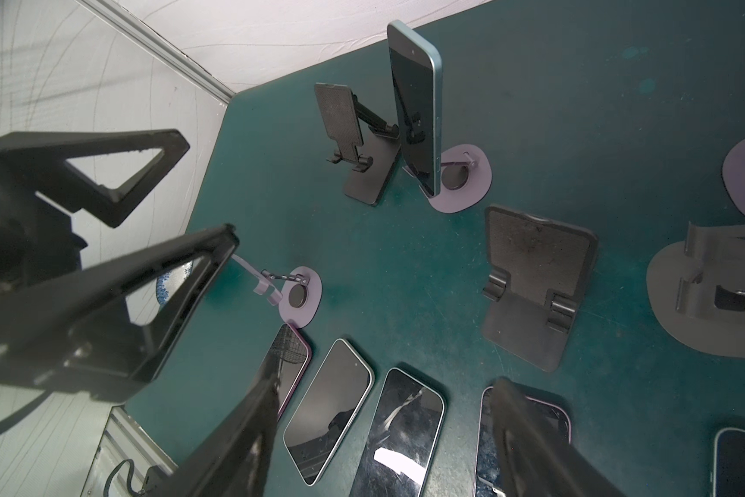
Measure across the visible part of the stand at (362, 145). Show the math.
True span ≈ 13.9 cm
Edges: (353, 94), (374, 205)
Span in the image = √((374 − 353)² + (205 − 94)²) = 113 px
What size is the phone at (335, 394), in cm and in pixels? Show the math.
True span ≈ 15.1 cm
Edges: (296, 466), (358, 354)
Span in the image = √((358 − 296)² + (466 − 354)²) = 128 px
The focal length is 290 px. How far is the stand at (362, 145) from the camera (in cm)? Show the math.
Distance = focal length × true span ÷ span in the image = 290 × 13.9 ÷ 113 = 35.7 cm
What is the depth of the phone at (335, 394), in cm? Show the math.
Distance = focal length × true span ÷ span in the image = 290 × 15.1 ÷ 128 = 34.2 cm
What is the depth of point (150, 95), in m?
0.66
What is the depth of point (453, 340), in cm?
30.7
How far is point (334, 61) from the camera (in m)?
0.58
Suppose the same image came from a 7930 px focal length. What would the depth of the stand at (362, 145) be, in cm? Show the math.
Distance = focal length × true span ÷ span in the image = 7930 × 13.9 ÷ 113 = 975.5 cm
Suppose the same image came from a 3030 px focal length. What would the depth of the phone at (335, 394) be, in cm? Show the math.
Distance = focal length × true span ÷ span in the image = 3030 × 15.1 ÷ 128 = 357.4 cm
